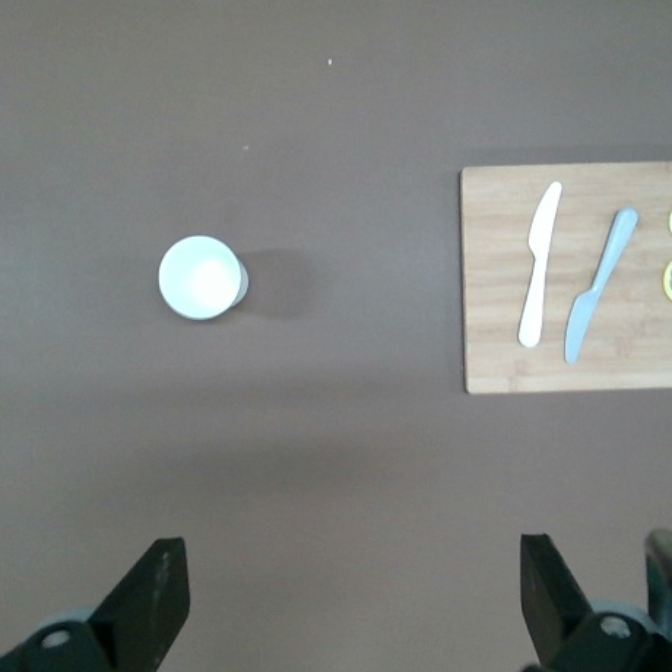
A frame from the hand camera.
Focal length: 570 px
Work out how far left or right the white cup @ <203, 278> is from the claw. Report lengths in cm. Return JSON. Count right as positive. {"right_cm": -16.0}
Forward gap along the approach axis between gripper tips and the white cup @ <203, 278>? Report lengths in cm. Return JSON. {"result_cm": 37.7}
